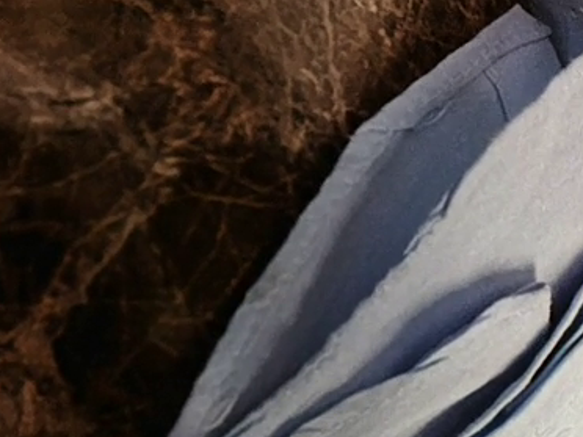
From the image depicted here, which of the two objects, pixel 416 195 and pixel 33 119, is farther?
pixel 416 195

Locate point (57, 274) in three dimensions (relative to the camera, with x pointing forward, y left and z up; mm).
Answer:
(65, 30, -7)

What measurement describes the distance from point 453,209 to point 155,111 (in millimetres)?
48

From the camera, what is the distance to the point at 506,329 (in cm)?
10.0

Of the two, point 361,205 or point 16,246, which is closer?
point 16,246

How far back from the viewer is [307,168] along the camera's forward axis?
0.08 m

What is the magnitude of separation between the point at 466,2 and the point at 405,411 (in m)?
0.08

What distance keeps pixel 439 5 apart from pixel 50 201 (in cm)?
7.7

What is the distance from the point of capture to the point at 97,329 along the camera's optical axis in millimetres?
70

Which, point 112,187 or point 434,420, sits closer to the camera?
point 112,187

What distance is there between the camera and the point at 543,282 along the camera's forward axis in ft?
0.34

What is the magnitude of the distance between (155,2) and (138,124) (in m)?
0.02

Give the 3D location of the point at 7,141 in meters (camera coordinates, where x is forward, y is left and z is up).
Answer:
(0.058, 0.034, 0.010)

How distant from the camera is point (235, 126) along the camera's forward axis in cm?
7.6

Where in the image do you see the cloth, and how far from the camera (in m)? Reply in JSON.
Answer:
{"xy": [466, 359], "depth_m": 0.096}

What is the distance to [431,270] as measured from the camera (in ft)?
0.28

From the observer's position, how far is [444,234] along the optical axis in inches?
3.34

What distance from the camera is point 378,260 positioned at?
8.3cm
